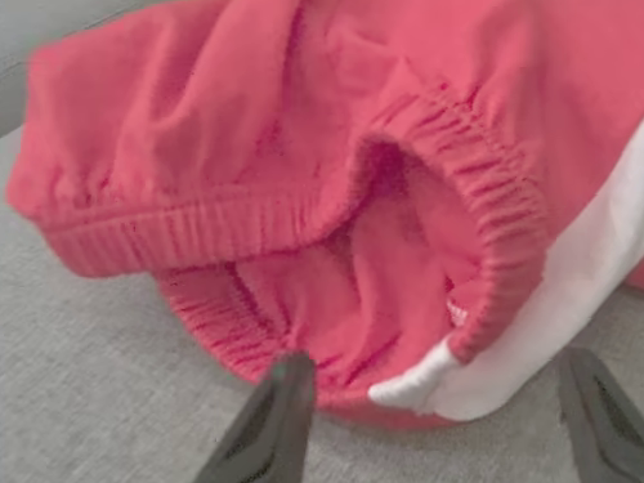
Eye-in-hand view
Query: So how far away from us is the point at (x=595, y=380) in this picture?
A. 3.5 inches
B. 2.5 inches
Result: A. 3.5 inches
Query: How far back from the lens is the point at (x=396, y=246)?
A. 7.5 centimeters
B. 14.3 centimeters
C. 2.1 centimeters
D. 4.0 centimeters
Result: B. 14.3 centimeters
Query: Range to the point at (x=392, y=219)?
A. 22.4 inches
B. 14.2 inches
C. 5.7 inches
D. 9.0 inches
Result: C. 5.7 inches
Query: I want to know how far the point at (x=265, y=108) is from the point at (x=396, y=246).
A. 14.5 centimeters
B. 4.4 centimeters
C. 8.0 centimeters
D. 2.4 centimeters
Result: B. 4.4 centimeters
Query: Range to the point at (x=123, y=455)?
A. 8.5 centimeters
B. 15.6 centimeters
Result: B. 15.6 centimeters
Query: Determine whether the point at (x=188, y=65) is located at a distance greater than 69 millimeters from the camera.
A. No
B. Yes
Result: B. Yes
